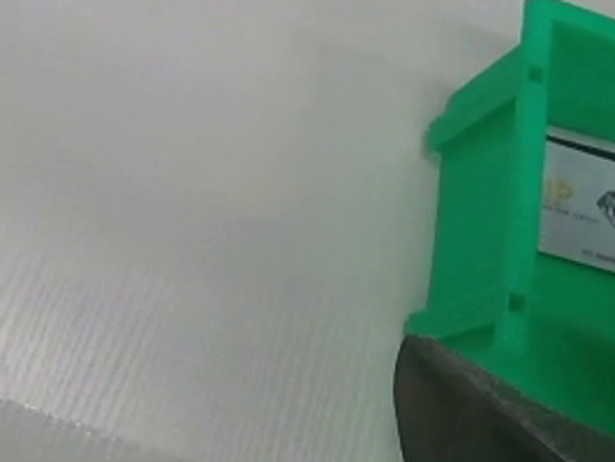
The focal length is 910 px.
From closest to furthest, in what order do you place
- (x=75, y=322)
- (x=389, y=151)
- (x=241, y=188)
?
1. (x=75, y=322)
2. (x=241, y=188)
3. (x=389, y=151)

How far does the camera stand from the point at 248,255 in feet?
1.234

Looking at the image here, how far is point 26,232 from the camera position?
34.6 centimetres

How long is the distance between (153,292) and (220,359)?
0.124 feet

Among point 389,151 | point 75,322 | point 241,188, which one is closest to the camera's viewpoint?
point 75,322

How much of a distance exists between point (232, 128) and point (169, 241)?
5.8cm

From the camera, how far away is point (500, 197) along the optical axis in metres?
0.349

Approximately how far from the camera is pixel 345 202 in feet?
1.308

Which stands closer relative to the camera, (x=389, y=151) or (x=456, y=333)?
(x=456, y=333)

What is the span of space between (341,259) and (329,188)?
1.25 inches

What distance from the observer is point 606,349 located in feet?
1.389

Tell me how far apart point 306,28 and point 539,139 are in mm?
125

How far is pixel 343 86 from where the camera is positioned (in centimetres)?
41.4

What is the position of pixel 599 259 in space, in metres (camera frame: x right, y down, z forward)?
(0.131, 0.013, 0.431)

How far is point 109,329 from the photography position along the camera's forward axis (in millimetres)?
348

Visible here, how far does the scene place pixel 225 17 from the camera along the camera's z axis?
402 millimetres

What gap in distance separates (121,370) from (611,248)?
0.761 feet

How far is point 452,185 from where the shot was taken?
0.403 m

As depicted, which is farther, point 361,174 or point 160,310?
point 361,174

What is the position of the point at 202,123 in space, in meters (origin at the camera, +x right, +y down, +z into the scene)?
(-0.045, -0.046, 0.384)

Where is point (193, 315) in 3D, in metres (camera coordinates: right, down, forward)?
(-0.046, 0.034, 0.361)

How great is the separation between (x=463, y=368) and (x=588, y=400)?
311mm
